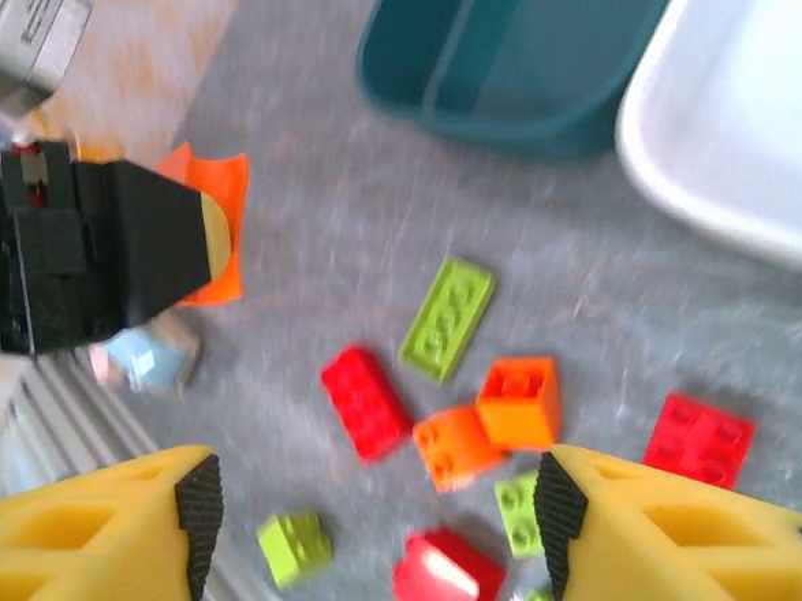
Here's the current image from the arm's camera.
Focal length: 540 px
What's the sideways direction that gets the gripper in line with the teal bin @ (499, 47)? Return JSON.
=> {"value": "right"}
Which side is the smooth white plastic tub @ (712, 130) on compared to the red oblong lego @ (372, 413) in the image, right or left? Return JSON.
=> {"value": "right"}
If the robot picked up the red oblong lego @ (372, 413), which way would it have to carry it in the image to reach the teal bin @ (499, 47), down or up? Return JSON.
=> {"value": "up"}
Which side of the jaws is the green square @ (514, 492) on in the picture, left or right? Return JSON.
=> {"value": "right"}
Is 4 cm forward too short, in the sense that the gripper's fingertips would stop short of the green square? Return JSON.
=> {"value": true}
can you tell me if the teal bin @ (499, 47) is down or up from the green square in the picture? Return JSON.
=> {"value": "up"}
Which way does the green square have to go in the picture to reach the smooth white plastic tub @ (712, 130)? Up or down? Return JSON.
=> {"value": "up"}
